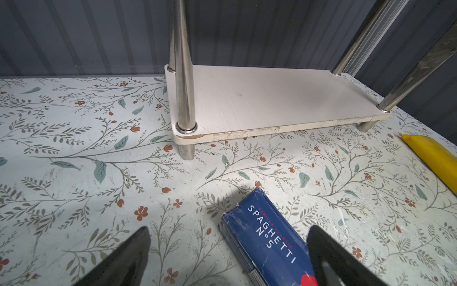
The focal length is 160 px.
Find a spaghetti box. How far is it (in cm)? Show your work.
Position in the image: (269, 247)
Endpoints: (245, 269), (294, 230)
Span in pixels = √((294 − 245)² + (269 − 230)²) = 63 px
Physical span ≈ 7.1 cm
Distance = focal length × physical span ÷ span in pixels = 160 × 7.1 ÷ 63 = 18.0 cm
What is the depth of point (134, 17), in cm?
36.1
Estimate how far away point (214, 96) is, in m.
0.29
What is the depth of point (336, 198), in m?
0.28
